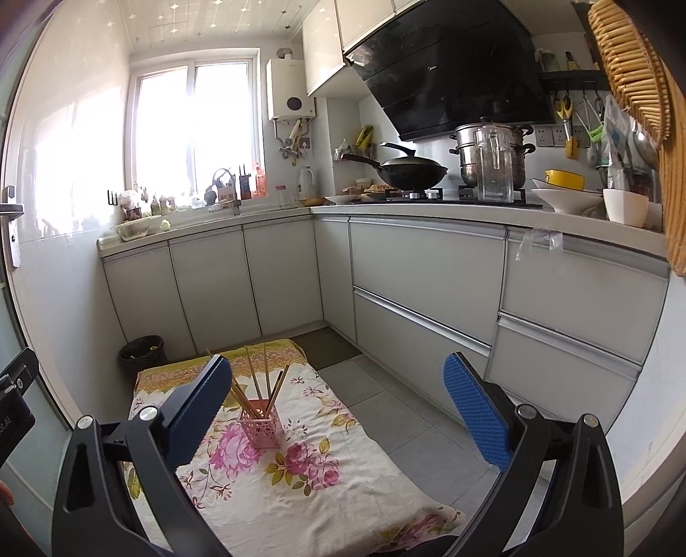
Which is further off, point x=288, y=396 or point x=147, y=193?
=> point x=147, y=193
Point x=549, y=285 vs point x=308, y=343: is the first one farther from the camera? (Y/N)
=> N
How far does point x=139, y=194 lie from the point of view of this shot? Answer in inches. Just the number.
=> 55.0
Is point x=407, y=81 more distant from the camera than 94 inches? (Y/N)
=> N
What's the spatial distance between point x=288, y=396 and point x=139, y=194? Answer in inches. Just the number.
=> 68.0
Depth estimate for point x=162, y=351, please. Answer in inches. Just the number.
=> 39.8
